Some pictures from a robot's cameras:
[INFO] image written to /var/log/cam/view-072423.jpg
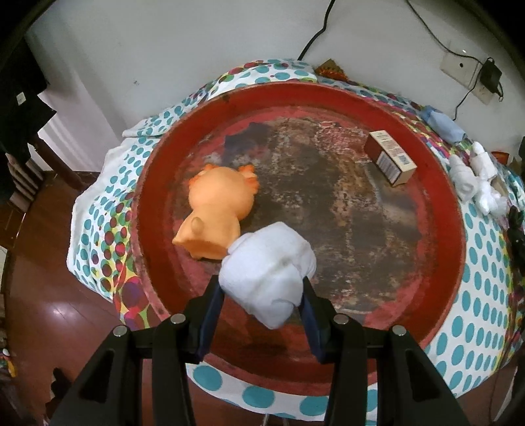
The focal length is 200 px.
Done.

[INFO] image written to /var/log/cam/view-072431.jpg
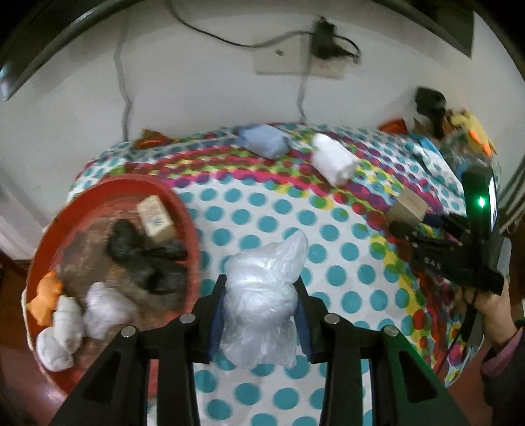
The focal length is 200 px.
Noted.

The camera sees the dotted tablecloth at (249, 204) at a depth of 26.2 cm.
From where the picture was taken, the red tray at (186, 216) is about 20.5 cm away.
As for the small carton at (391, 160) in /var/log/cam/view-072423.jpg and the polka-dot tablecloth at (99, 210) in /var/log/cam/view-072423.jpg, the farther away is the polka-dot tablecloth.
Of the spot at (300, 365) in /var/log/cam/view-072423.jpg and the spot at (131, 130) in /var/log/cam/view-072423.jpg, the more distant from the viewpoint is the spot at (131, 130) in /var/log/cam/view-072423.jpg.
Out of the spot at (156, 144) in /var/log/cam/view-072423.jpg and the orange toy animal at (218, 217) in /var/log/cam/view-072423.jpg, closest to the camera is the orange toy animal at (218, 217) in /var/log/cam/view-072423.jpg.
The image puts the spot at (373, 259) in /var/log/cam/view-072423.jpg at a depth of 15.6 cm.
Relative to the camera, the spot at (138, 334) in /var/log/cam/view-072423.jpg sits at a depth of 6.6 cm.
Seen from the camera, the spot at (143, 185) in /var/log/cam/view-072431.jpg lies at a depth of 24.7 cm.
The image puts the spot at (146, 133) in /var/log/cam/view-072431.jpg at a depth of 34.1 cm.
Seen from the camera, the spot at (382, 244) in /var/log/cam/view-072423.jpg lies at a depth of 16.1 cm.
